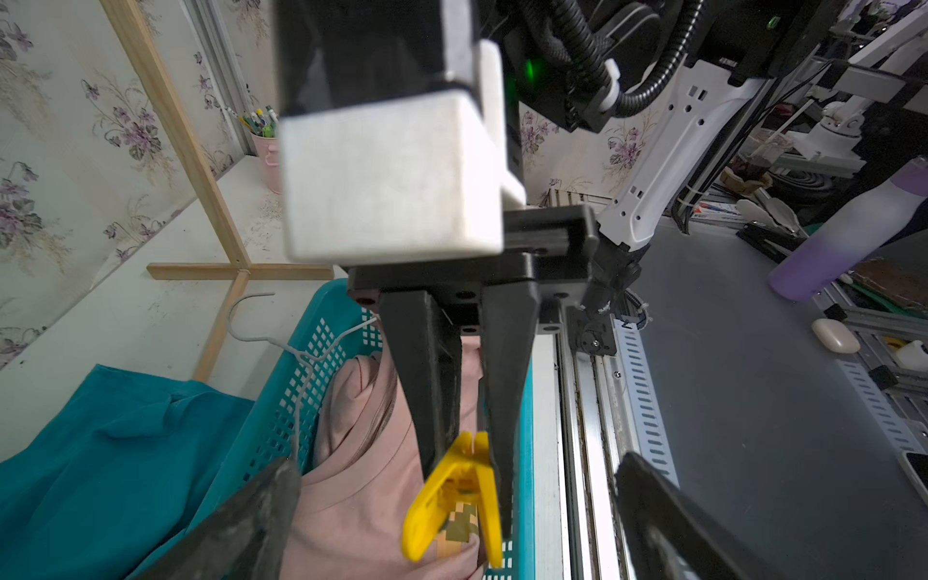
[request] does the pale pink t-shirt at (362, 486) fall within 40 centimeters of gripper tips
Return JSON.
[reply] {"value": true}
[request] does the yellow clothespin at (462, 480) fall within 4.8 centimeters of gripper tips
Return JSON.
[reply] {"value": true}
